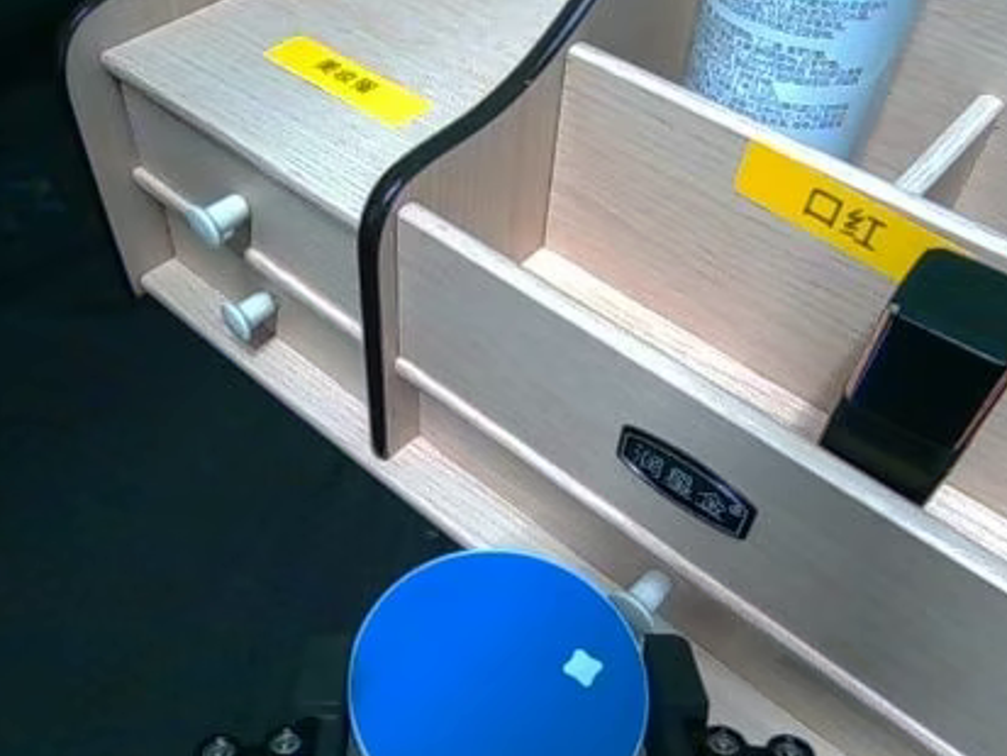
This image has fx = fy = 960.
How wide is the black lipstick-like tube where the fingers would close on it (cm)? 1.8 centimetres
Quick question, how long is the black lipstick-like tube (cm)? 3.8 centimetres
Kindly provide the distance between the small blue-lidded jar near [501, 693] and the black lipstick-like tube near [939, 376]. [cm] 8.6 centimetres
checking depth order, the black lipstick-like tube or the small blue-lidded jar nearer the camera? the black lipstick-like tube
